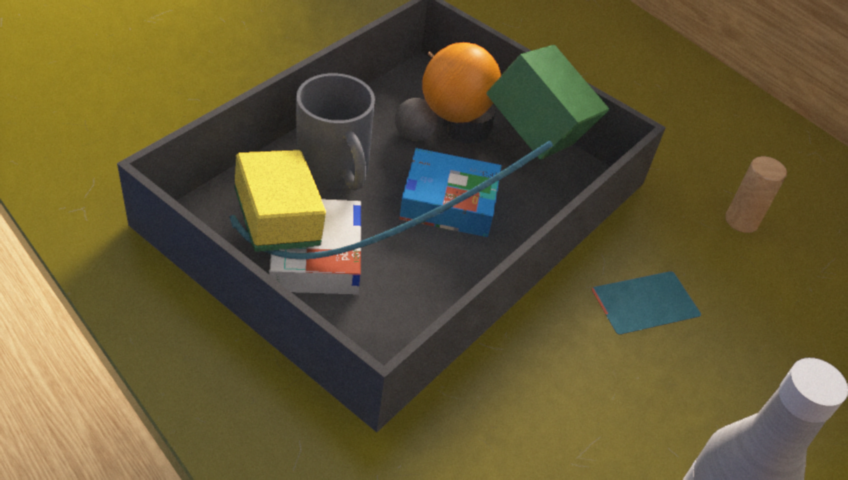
**Has the block at (546, 100) got more than 2 meters of space between it and the camera? Format: JSON**
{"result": false}

**need distance the block at (546, 100) to the card at (645, 302)
[metres] Format: JSON**
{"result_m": 0.20}

**I need to know if point (474, 259) is closer than 0.36 meters to the camera. Format: JSON**
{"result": false}

